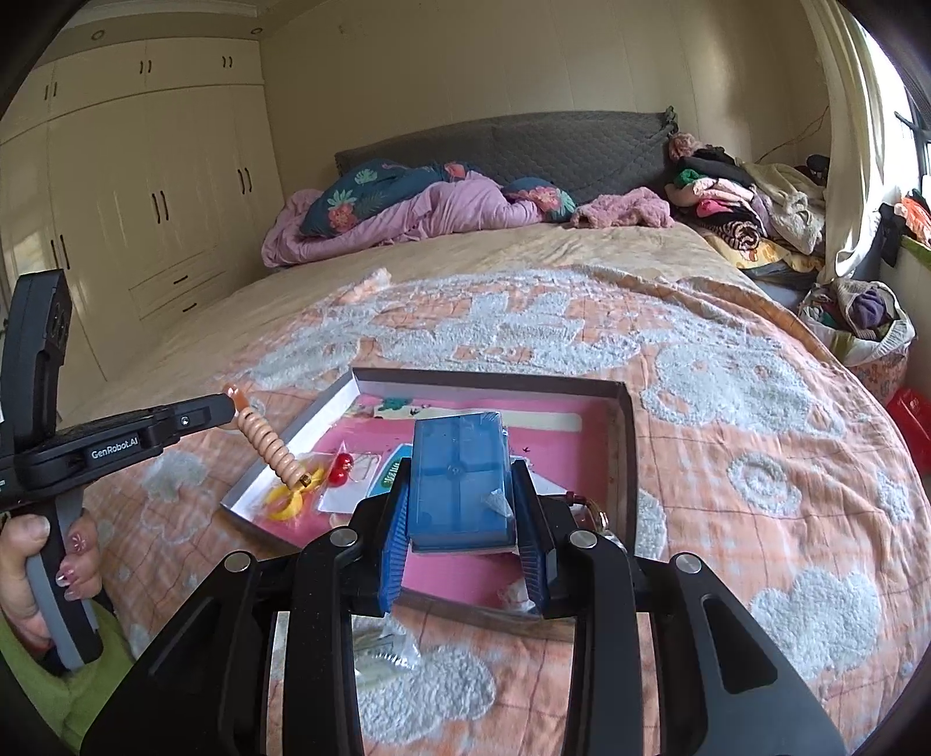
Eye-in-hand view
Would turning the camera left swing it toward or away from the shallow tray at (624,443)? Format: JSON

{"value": "away from"}

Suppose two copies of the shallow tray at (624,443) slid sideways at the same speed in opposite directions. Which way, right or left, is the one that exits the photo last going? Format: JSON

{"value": "left"}

